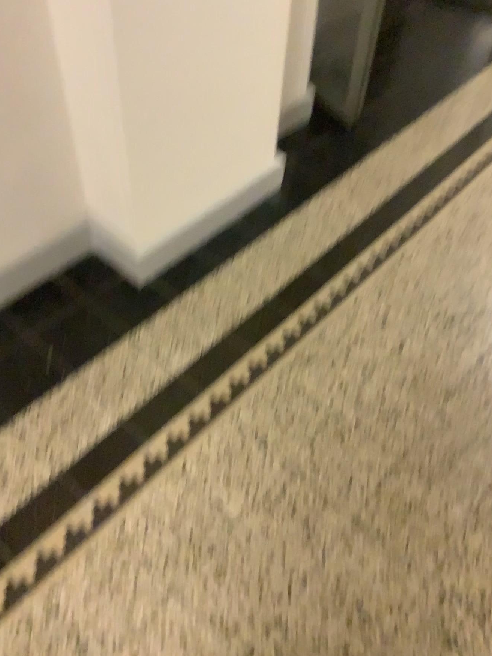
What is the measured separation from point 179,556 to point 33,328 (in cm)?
81

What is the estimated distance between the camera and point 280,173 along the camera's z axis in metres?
2.13

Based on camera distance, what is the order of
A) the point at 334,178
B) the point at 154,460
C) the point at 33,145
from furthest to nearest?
the point at 334,178 → the point at 33,145 → the point at 154,460

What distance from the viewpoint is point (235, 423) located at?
63.8 inches

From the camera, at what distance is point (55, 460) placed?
150 cm

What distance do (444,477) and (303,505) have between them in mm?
363

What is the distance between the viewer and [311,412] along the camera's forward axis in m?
1.64

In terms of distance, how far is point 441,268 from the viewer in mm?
1975

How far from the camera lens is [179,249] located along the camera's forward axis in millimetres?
1910

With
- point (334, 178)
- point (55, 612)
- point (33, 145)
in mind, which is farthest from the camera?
point (334, 178)

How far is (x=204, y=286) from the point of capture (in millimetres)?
1939

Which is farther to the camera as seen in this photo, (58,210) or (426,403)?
(58,210)

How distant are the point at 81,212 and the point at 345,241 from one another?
87 centimetres

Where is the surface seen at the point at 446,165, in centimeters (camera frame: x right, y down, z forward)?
(76, -62, 225)

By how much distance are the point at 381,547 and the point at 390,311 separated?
749mm

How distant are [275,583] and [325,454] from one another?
0.35m

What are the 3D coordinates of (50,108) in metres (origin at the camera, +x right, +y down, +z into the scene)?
(-0.52, -0.59, 1.57)

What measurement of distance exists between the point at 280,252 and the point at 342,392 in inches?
25.8

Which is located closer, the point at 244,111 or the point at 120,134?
the point at 120,134

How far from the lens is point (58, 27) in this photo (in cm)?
135

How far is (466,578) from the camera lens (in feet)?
4.40

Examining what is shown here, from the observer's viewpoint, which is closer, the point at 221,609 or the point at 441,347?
the point at 221,609

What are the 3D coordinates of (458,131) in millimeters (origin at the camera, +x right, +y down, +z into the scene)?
(816, -758, 2280)
